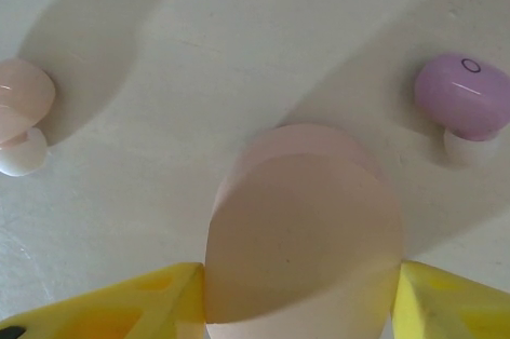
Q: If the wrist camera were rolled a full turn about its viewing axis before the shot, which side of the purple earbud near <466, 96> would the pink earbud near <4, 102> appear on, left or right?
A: left
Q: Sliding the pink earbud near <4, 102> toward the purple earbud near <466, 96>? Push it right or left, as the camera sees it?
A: right
